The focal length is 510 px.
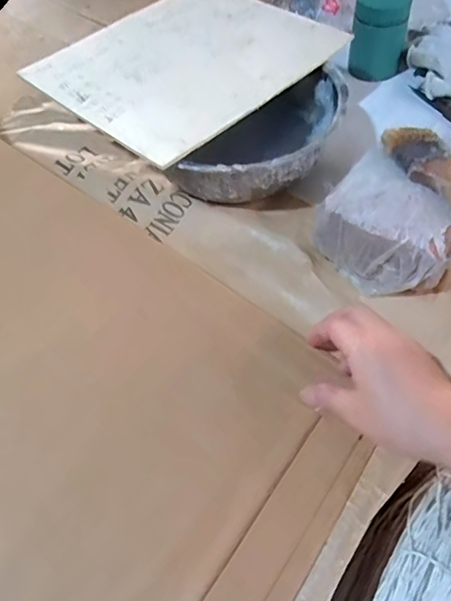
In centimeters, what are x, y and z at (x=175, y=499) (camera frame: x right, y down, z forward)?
(-3.4, 13.6, 35.4)

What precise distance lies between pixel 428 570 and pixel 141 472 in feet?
0.74

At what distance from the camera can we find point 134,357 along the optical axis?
38.9 cm

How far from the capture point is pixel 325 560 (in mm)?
335

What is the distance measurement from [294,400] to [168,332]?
4.25 inches

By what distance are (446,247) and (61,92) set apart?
1.322ft

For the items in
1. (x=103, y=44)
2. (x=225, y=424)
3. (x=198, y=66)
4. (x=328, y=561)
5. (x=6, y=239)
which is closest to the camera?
(x=328, y=561)

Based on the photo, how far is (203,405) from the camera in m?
0.38

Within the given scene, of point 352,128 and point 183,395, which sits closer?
point 183,395

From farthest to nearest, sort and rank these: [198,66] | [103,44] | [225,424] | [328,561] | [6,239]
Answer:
[103,44], [198,66], [6,239], [225,424], [328,561]

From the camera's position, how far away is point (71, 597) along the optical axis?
32.5 cm

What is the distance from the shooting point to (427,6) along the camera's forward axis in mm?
673

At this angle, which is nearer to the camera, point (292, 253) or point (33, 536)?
point (33, 536)

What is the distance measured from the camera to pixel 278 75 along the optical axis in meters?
0.52

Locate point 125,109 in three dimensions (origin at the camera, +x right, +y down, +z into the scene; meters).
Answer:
(-0.097, -0.185, 0.495)

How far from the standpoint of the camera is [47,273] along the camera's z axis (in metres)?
0.42

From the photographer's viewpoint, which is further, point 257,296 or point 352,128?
point 352,128

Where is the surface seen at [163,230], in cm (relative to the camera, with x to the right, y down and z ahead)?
(-6.2, -7.0, 51.4)

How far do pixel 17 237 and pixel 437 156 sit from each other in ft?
1.20

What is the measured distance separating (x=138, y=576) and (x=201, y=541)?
0.04 metres

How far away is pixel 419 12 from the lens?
0.67 m

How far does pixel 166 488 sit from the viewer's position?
0.36 m

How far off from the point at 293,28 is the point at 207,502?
1.659ft
